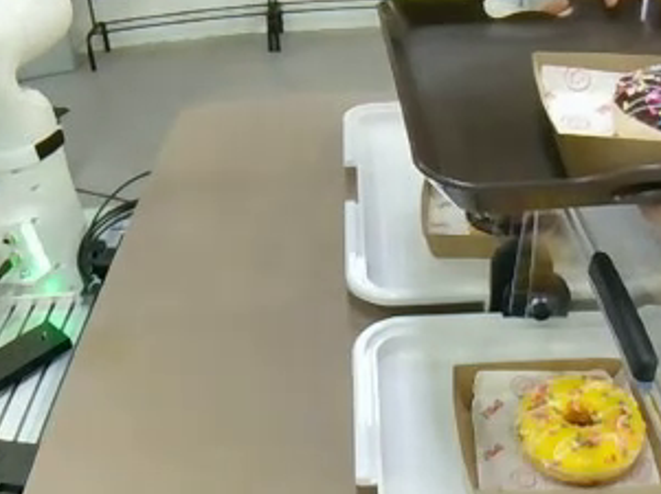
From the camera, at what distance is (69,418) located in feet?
2.04

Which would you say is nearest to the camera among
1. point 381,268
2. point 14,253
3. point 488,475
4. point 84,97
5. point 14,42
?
point 488,475

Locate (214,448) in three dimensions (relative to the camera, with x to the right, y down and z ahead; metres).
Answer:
(-0.088, 0.151, 0.582)

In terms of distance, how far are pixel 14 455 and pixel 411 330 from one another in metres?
0.44

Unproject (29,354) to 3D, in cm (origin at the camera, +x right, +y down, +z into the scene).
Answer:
(-36.5, 12.4, 91.3)

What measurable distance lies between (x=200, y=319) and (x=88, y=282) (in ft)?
1.23

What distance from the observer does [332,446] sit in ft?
1.89

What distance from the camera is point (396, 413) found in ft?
1.93

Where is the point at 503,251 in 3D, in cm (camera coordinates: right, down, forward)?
(14.5, 0.2, 65.6)

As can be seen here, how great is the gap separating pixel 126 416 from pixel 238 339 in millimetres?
126

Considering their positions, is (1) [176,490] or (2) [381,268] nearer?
(1) [176,490]

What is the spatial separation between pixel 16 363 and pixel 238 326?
1.158 ft

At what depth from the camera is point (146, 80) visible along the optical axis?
154.65 inches

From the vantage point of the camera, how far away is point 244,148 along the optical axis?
41.05 inches

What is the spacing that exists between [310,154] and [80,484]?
0.56m

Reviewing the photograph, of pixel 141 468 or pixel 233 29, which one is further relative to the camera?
pixel 233 29

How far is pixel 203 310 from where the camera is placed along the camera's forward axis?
736mm

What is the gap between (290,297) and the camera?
744mm

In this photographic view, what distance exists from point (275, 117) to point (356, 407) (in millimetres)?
631

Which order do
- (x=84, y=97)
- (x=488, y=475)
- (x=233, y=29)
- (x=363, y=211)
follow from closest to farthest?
(x=488, y=475) → (x=363, y=211) → (x=84, y=97) → (x=233, y=29)

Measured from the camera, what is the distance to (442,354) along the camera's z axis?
637mm

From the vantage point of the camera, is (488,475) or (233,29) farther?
(233,29)

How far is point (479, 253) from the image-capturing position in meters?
0.75
